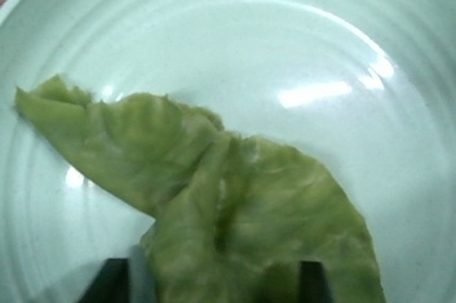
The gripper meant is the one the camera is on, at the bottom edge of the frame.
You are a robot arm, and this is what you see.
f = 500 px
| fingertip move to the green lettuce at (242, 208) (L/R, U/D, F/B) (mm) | right by 10, up by 31, back by 0 |
